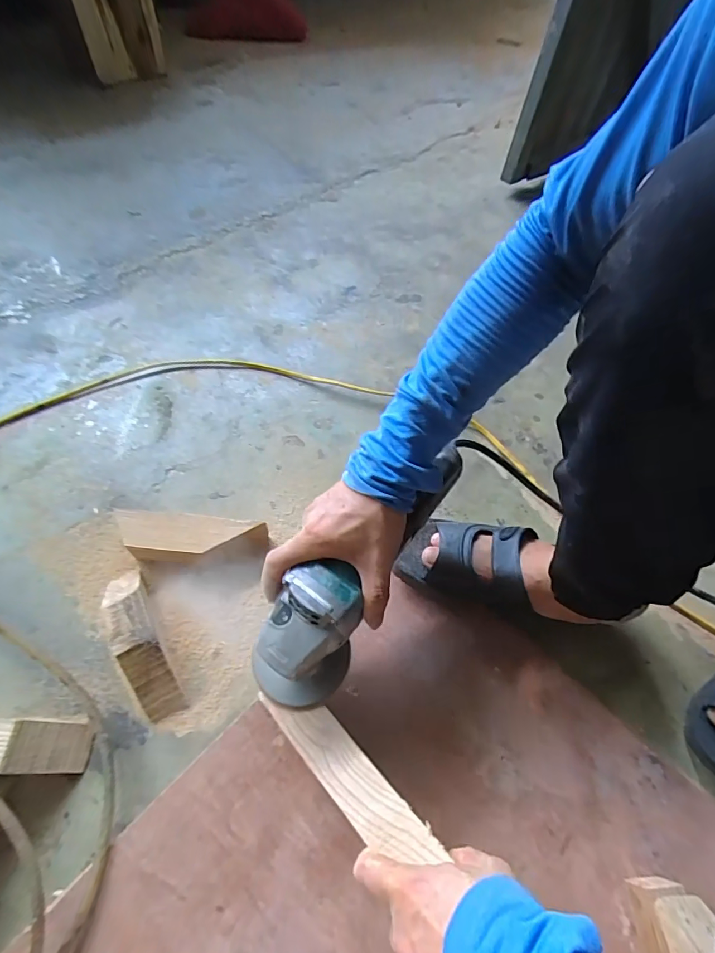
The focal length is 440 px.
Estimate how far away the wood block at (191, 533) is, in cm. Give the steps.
Endpoints: (118, 533), (269, 540)
True size ≈ 17.9 cm
Size in the image = sqrt((269 - 118)^2 + (540 - 533)^2) = 151 px
Depth = focal length * true size / size in the image = 440 * 17.9 / 151 = 52.2 cm
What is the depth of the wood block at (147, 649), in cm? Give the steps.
Endpoints: (114, 579), (162, 719)
True size ≈ 15.3 cm
Size in the image = sqrt((162 - 114)^2 + (719 - 579)^2) = 148 px
Depth = focal length * true size / size in the image = 440 * 15.3 / 148 = 45.5 cm
